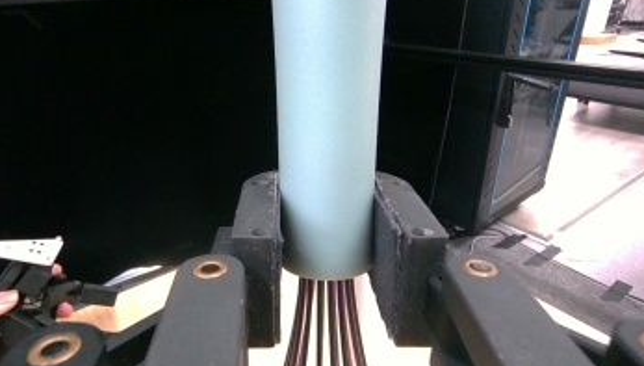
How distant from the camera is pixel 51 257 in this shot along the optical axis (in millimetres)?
376

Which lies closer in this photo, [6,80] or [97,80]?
[6,80]

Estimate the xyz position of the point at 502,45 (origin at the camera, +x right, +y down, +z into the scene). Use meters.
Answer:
(0.555, -0.424, 1.288)

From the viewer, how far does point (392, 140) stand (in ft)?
4.933

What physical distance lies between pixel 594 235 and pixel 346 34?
2009 mm

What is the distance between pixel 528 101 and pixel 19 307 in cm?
164.9

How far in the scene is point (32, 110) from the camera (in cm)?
97.6

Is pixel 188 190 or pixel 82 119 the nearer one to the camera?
pixel 82 119

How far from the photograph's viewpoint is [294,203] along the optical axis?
93 millimetres

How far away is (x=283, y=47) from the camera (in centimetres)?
8.7

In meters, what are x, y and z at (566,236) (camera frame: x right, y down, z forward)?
(1.015, 0.225, 1.718)

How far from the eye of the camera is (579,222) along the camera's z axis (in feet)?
5.956

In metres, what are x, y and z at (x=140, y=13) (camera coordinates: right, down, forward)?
(-0.474, -0.440, 1.031)

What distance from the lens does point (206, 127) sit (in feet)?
4.104

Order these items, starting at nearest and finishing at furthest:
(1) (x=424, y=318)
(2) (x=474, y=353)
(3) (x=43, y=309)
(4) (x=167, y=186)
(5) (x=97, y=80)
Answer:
(2) (x=474, y=353), (1) (x=424, y=318), (3) (x=43, y=309), (5) (x=97, y=80), (4) (x=167, y=186)

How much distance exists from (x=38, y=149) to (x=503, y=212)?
1767 mm

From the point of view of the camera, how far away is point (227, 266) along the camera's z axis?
0.236ft

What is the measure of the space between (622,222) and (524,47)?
93.7cm

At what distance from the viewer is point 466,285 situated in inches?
2.74

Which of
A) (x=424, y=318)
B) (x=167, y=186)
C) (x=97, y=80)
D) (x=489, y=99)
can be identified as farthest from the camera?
(x=489, y=99)

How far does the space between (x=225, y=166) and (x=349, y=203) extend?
128.9 centimetres

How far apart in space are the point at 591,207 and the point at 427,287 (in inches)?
87.20

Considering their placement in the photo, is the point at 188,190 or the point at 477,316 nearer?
the point at 477,316
